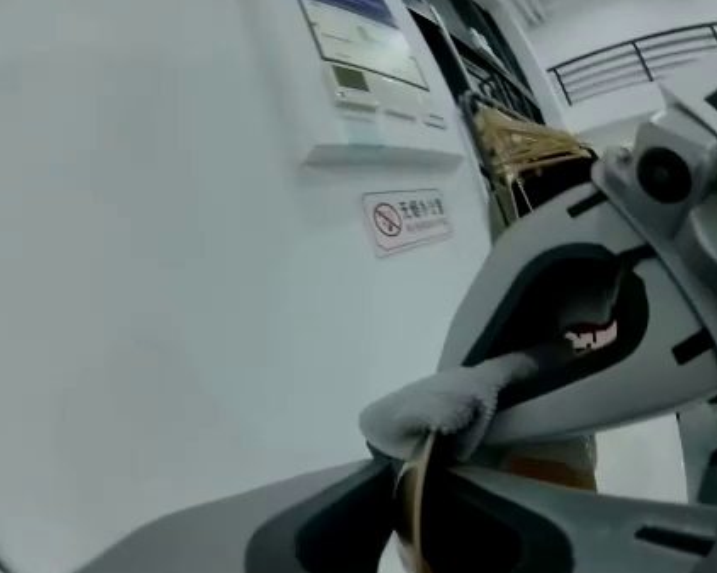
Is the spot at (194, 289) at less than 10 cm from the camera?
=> no
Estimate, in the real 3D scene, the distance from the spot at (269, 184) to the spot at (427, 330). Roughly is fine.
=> 36 cm
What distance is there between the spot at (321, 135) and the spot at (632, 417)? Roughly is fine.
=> 44 cm
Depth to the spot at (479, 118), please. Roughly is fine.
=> 67 cm
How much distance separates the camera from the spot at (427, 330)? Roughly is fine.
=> 48 cm
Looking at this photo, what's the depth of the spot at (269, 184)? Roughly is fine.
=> 36 cm
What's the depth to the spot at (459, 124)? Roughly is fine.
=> 62 cm
